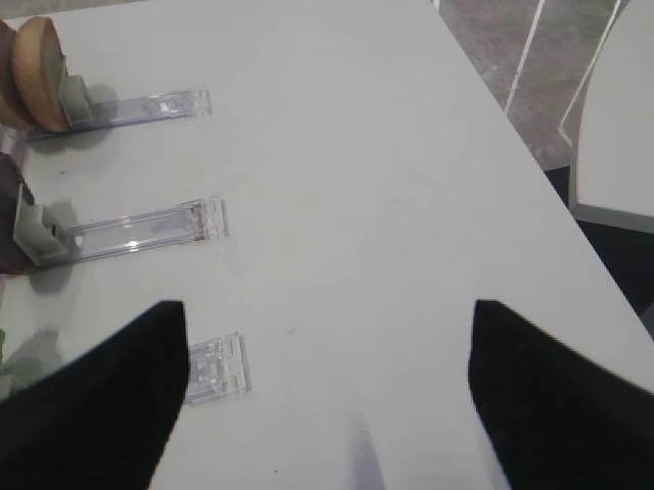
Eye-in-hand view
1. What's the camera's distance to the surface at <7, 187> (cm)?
Approximately 29.9cm.
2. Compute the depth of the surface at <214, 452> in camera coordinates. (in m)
Approximately 0.267m.
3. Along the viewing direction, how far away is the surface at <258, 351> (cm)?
Approximately 30.1cm.
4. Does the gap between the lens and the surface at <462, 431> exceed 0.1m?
Yes.
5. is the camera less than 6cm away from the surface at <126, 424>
No.
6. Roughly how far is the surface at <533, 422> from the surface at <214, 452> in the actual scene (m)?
Approximately 0.219m.
